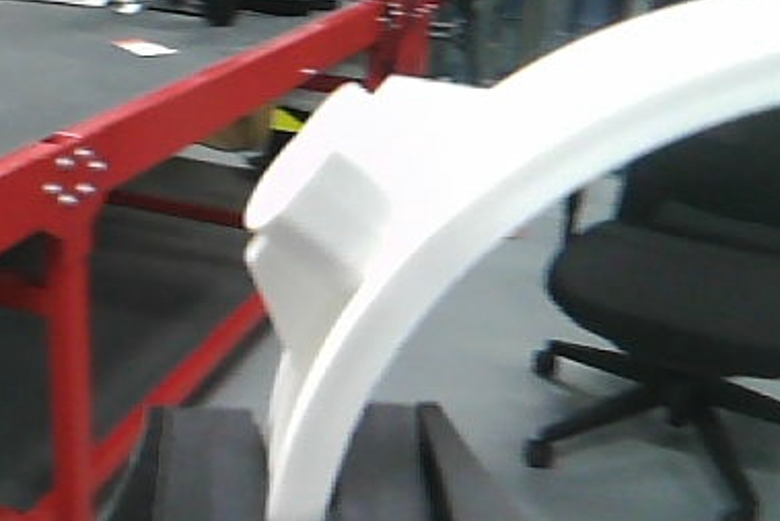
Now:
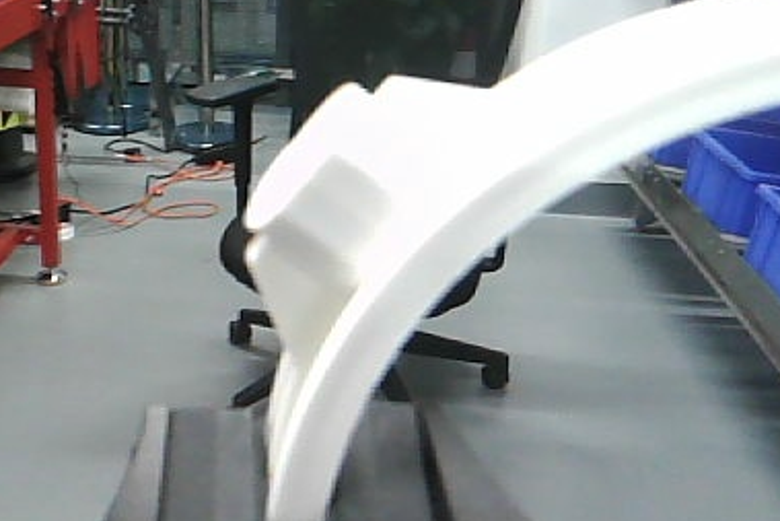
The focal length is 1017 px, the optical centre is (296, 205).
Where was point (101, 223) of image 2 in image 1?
hidden
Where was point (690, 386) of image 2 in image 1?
out of view
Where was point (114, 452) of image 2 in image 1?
hidden
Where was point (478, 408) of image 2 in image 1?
out of view
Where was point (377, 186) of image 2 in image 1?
moved
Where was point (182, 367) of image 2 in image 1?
[485, 389]
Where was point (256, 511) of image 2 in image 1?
moved
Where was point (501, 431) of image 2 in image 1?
out of view
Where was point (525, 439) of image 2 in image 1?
out of view
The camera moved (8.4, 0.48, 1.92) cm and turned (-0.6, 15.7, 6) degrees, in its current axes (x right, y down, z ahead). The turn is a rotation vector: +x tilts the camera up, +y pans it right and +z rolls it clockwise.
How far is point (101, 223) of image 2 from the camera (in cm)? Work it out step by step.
In image 1: hidden, so can't triangulate
Estimated depth ~ 303.1 cm
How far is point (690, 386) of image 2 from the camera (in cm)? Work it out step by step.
In image 1: out of view, so can't triangulate
Estimated depth ~ 227.0 cm
